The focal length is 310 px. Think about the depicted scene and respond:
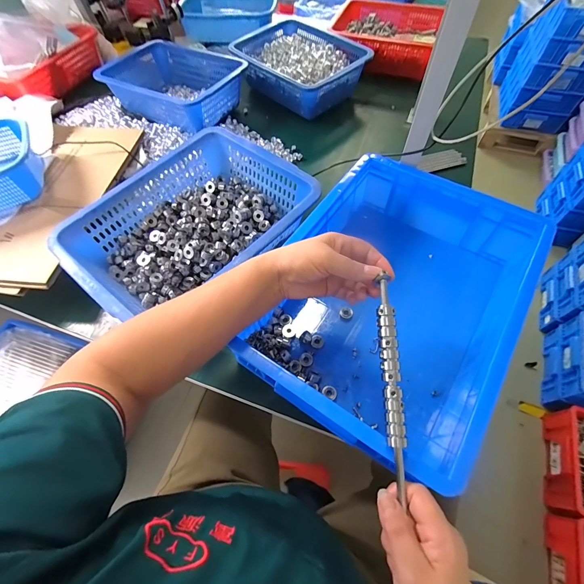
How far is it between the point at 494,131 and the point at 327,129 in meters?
1.662

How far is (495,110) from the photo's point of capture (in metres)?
1.862

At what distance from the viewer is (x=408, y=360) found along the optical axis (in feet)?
1.456

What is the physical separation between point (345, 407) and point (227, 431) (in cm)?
29.8

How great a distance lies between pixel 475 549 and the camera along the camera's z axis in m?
1.009

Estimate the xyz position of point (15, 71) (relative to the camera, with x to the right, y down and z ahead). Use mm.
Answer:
(-715, -569, 794)

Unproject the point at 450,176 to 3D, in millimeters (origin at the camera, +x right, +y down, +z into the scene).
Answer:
(344, -251, 668)

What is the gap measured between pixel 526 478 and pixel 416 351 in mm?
1006

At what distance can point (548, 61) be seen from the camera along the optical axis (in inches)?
58.91

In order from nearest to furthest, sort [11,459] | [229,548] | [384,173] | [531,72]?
[11,459]
[229,548]
[384,173]
[531,72]

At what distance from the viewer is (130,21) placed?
3.095 ft

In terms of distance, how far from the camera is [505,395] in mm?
1192

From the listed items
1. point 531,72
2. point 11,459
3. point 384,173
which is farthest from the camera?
point 531,72

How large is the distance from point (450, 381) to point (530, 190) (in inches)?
83.36

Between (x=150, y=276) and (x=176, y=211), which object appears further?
(x=176, y=211)

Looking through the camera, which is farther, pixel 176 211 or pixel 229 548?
pixel 176 211

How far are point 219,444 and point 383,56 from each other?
39.21 inches

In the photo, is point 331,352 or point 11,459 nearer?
point 11,459

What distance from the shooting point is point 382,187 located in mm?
552

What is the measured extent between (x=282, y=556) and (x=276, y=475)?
1.199 feet

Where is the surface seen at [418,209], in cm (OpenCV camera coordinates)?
(22.3, -14.5, 54.1)

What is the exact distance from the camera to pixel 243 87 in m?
0.833

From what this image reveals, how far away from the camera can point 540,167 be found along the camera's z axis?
183.6 centimetres
